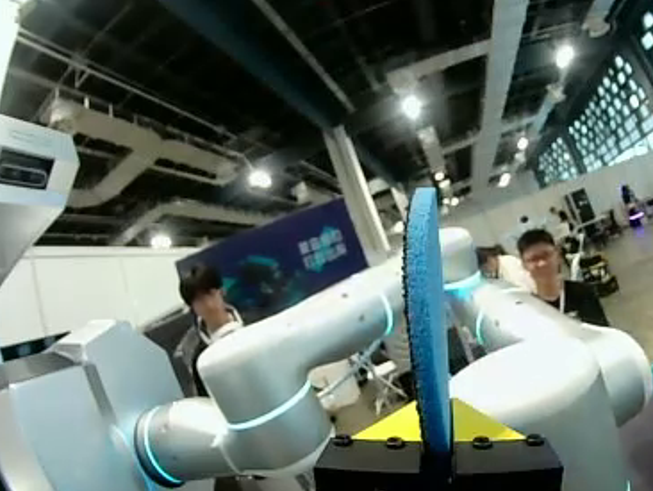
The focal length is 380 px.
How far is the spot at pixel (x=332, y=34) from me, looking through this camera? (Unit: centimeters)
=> 490
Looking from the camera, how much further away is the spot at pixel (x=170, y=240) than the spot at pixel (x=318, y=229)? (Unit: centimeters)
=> 492
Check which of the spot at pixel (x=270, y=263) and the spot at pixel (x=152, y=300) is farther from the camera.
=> spot at pixel (x=152, y=300)
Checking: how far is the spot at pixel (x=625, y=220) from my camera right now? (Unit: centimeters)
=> 553
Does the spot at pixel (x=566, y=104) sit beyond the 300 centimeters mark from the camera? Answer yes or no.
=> yes
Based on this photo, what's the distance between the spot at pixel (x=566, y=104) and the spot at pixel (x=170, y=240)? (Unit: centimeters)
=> 851
